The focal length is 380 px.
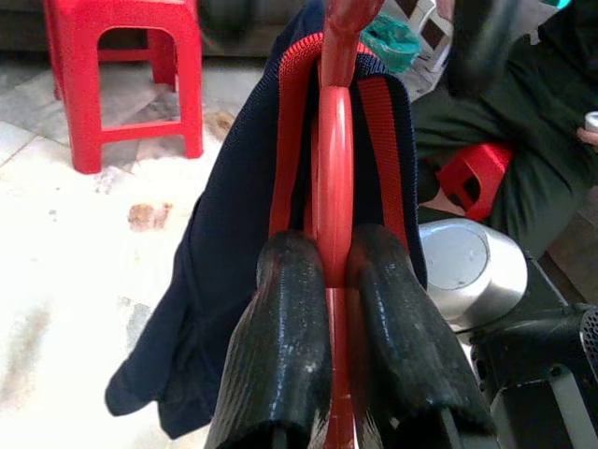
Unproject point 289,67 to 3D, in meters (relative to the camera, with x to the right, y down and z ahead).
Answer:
(-0.003, -0.040, 0.095)

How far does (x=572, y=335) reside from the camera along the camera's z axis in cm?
22.8

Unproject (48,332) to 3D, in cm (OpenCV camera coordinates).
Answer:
(-48.6, 20.3, 72.1)

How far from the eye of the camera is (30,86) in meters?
1.014

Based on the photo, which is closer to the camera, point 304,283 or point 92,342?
point 304,283

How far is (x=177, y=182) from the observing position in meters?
1.006

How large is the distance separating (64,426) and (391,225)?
77.1 cm

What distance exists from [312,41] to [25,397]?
32.25 inches

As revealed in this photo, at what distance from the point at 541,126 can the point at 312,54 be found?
0.887 metres

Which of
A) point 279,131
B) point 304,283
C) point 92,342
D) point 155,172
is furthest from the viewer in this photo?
point 155,172

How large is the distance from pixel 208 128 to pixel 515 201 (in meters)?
0.859

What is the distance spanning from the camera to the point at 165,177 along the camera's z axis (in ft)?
3.295

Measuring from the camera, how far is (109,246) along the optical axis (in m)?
0.850

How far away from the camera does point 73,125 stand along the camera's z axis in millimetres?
845

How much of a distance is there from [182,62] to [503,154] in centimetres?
75.7

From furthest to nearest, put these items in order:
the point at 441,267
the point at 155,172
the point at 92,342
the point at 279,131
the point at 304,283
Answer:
the point at 155,172, the point at 92,342, the point at 441,267, the point at 279,131, the point at 304,283

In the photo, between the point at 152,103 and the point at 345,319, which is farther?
the point at 152,103

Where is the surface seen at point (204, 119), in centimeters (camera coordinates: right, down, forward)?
(-30.5, -33.2, 117.8)

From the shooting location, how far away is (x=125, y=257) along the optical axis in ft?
2.779

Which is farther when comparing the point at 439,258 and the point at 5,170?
the point at 5,170

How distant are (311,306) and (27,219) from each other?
0.975 meters

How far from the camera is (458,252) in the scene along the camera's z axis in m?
0.300

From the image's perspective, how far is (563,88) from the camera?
807 mm
